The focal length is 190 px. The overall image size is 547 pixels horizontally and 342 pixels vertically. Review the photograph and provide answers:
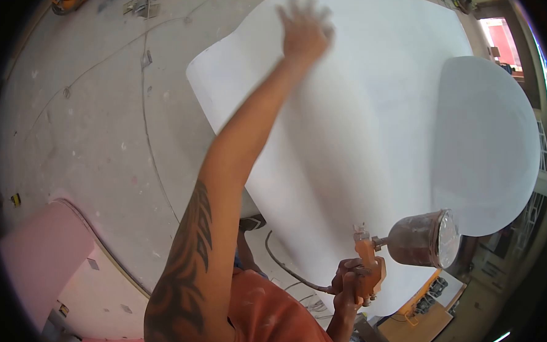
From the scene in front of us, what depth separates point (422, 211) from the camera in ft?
1.671

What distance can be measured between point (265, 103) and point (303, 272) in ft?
2.246

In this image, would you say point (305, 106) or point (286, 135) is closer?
point (305, 106)

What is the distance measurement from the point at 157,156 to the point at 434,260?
1.289 meters

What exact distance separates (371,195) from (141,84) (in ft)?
4.352

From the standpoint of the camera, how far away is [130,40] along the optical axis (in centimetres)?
75.9

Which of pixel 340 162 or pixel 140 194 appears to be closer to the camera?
pixel 340 162

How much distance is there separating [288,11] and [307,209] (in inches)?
20.29

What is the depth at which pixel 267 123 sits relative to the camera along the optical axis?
0.306 meters

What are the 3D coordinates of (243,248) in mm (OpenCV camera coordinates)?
(-161, 408, 926)

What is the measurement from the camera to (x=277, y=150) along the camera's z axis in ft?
1.651

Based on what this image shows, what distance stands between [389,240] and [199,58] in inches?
24.55

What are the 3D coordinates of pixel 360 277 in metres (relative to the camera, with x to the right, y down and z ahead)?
(0.138, 0.171, 0.243)

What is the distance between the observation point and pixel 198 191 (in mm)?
231

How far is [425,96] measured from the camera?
42.0 centimetres

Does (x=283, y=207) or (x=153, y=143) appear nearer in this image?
(x=283, y=207)

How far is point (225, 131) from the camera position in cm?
25.2

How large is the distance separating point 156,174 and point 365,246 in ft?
3.893

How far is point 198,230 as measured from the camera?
193mm

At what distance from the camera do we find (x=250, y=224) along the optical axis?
4.008 feet

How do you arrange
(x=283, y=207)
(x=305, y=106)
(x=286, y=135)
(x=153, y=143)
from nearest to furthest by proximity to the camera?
(x=305, y=106) < (x=286, y=135) < (x=283, y=207) < (x=153, y=143)

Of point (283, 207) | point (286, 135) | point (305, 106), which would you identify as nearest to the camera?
point (305, 106)

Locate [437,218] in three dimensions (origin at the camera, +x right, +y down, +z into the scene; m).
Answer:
(0.191, 0.057, 0.152)
